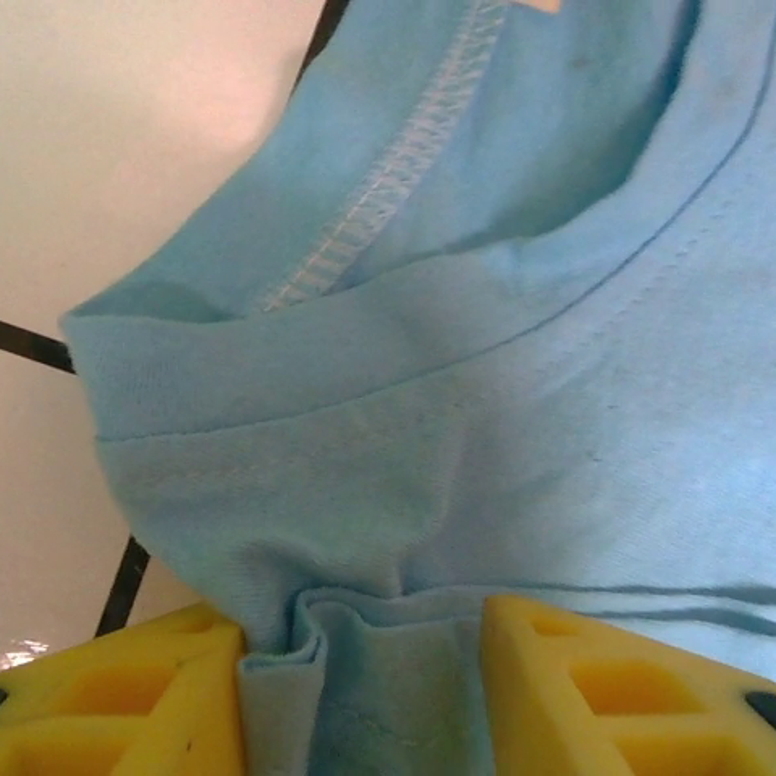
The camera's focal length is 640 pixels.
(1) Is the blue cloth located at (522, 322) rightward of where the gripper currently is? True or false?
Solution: True.
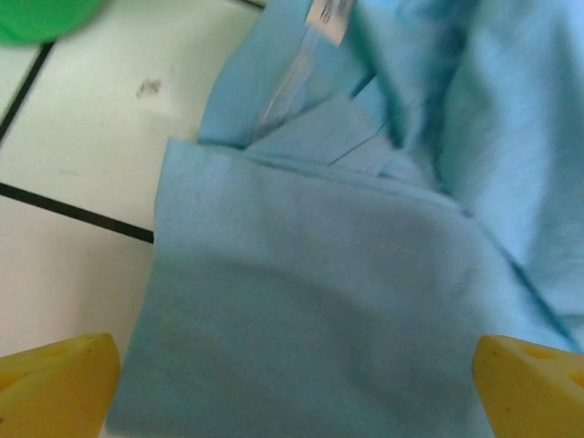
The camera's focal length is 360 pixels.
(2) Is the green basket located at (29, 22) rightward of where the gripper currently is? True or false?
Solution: False.
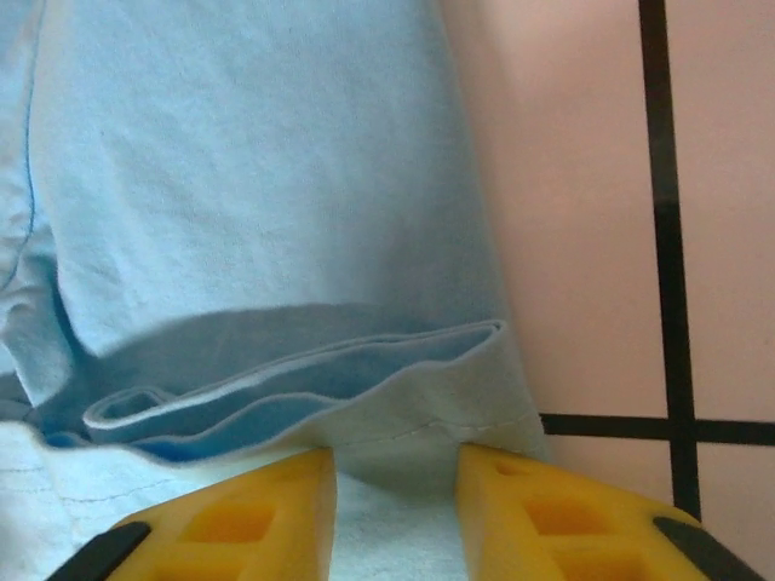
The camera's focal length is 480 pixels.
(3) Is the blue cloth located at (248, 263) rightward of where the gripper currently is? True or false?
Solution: False.
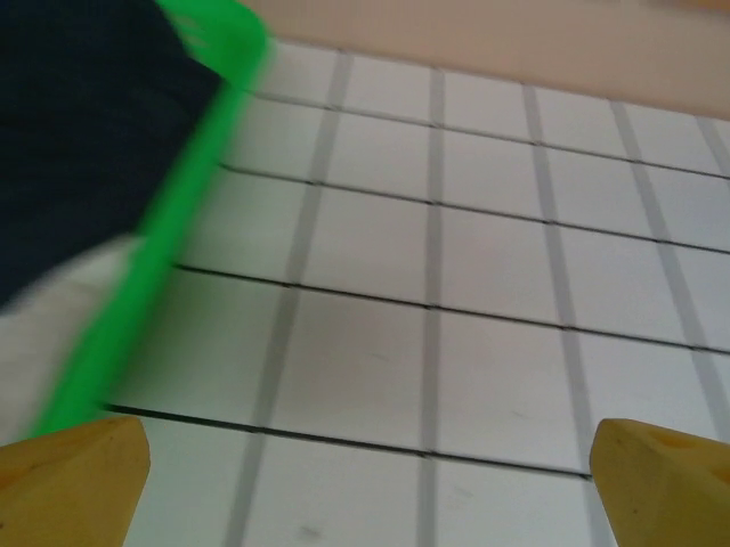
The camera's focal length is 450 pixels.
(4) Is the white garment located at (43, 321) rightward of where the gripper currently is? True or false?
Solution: False.
